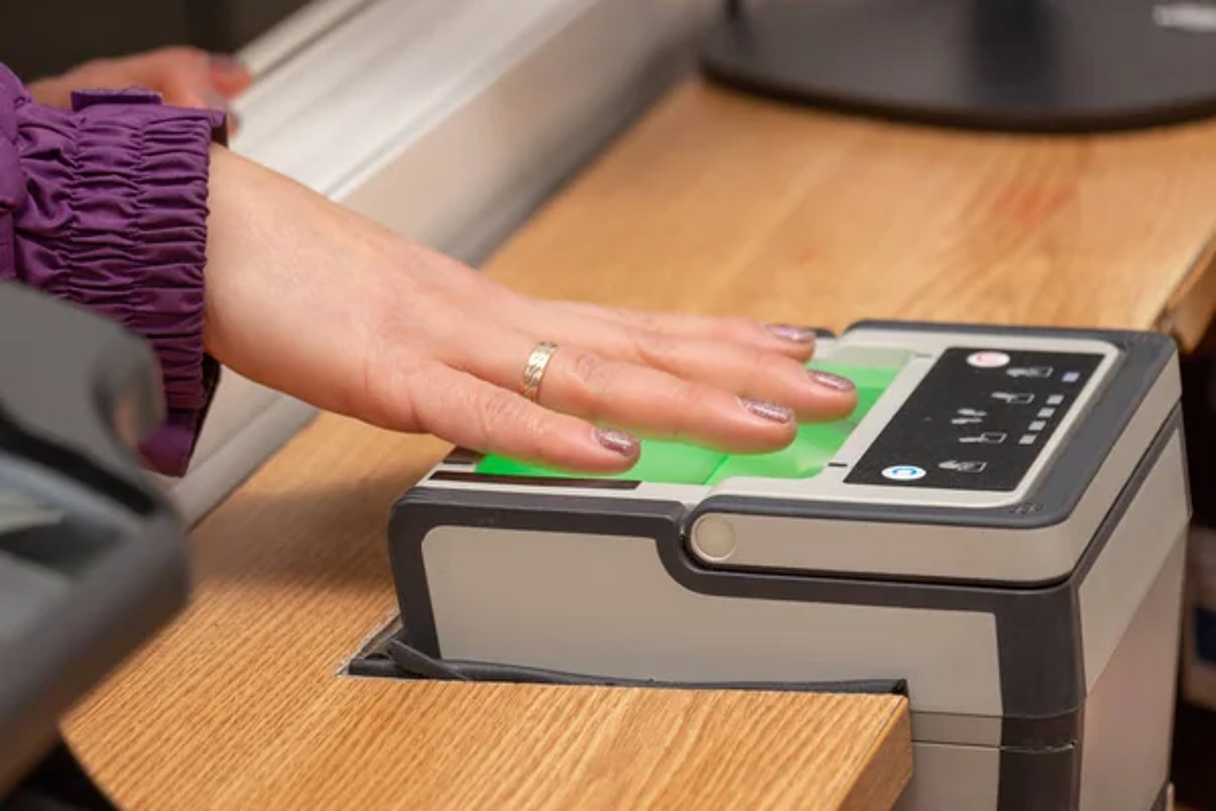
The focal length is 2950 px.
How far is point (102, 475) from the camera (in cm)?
50.1
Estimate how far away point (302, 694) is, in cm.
78.1
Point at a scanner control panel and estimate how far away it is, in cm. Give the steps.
Location: (975, 420)
Endpoints: (848, 483), (1101, 357)
Apparent span = √((1101 - 848)² + (483 - 357)²) = 283 px
Actual span ≈ 7.5 cm
Distance from the camera = focal length · actual span / apparent span = 2950 · 7.5 / 283 = 78.2 cm
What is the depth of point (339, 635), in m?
0.810
